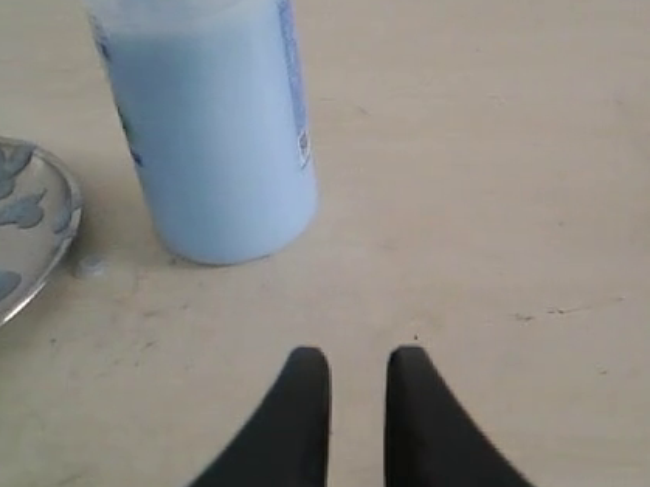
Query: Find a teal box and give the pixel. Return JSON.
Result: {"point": null}
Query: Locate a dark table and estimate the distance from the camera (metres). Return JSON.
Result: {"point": null, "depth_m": null}
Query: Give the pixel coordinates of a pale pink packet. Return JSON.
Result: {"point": null}
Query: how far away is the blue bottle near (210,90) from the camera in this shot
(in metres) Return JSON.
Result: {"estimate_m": 0.321}
